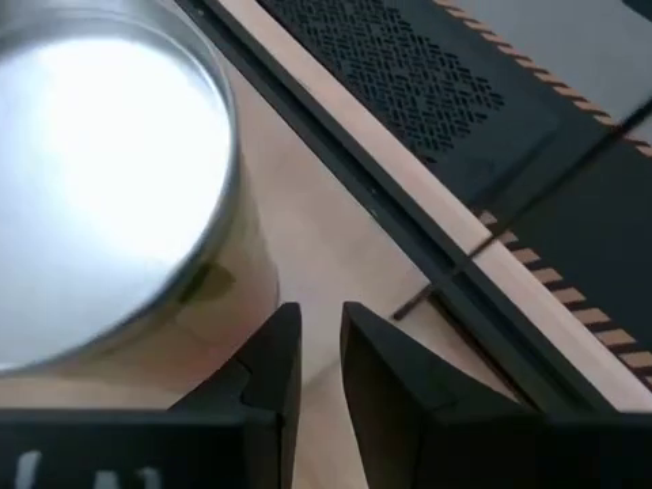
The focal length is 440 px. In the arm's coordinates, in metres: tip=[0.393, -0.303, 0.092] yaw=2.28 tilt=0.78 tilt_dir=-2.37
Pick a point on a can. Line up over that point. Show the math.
Can: at (52, 230)
Going straight down, the gripper lands at: (320, 356)
Gap right in the picture ≈ -0.042 m
Gap up in the picture ≈ 0.002 m
Picture right, in the arm's axes = (cos(yaw), sin(yaw)) = (cos(2.28), sin(2.28)) = (-0.651, 0.759)
Picture up, in the arm's axes = (-sin(yaw), cos(yaw)) = (-0.759, -0.651)
Move = gap right × picture right + gap up × picture up = -0.042 × (-0.651, 0.759) + 0.002 × (-0.759, -0.651) = (0.026, -0.033) m
Target = tip + move = (0.393, -0.303) + (0.026, -0.033) = (0.419, -0.336) m
Length of the move = √(0.026² + (-0.033)²) = 0.042 m
Lined up before moving (within 0.02 m)? 0.042 ≥ 0.02, so no
